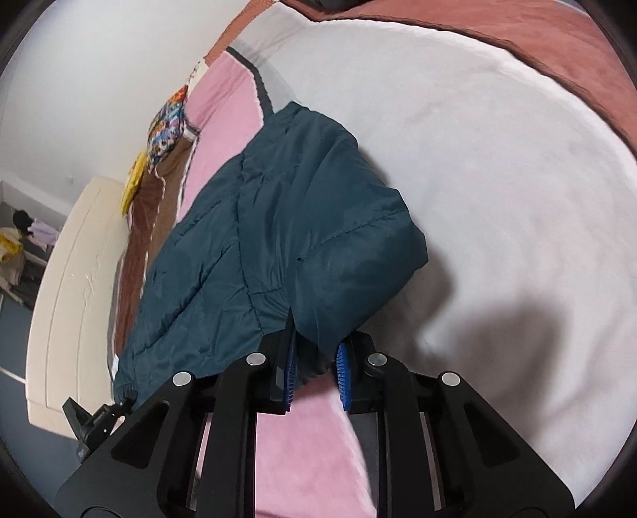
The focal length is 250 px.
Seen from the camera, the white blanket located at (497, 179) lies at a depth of 4.7 in.
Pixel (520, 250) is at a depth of 4.0 in.
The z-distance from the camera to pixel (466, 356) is 4.1 in.
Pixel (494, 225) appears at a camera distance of 4.5 in.
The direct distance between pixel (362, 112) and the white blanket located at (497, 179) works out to 6.5 in.
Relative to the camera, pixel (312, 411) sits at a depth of 6.1 in.
